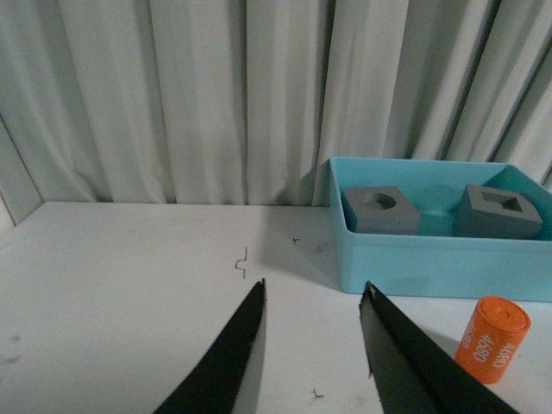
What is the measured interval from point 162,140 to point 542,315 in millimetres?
606

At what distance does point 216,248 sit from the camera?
545 millimetres

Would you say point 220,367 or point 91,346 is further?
point 91,346

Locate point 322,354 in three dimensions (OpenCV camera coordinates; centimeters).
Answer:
(5.2, 16.0, 38.3)

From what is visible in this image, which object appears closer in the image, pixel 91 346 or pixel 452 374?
pixel 452 374

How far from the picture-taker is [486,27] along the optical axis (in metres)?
0.502

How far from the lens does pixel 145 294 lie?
1.510 feet

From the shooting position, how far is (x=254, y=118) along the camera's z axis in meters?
0.546

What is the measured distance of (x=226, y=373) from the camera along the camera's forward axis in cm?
6.5

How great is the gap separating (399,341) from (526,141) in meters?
0.657

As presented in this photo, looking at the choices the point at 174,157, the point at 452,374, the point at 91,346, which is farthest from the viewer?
the point at 174,157

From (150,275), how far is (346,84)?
1.314 ft

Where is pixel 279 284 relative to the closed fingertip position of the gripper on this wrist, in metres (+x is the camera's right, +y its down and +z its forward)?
(-0.004, 0.079, 0.378)

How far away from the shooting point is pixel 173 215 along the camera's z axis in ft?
2.043

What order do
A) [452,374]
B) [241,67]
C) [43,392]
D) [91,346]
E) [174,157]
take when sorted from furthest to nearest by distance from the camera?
[174,157]
[241,67]
[91,346]
[43,392]
[452,374]

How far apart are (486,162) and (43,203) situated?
2.710 ft

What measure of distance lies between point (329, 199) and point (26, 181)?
0.545m

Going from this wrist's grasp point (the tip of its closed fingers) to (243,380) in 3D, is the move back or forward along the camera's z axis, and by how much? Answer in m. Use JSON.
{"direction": "back", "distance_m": 0.036}

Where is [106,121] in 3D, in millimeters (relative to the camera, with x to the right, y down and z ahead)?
(-270, -145, 546)

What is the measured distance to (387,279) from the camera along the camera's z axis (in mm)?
440

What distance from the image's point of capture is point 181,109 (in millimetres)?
537

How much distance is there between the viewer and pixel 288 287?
47.4cm

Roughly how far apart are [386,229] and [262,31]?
1.059ft

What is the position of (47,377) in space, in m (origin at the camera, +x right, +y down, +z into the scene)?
(-0.239, 0.174, 0.358)

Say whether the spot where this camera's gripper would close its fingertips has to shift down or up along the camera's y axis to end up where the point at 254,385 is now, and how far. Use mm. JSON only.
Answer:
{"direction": "down", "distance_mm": 19}

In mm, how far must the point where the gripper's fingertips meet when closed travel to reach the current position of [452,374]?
45
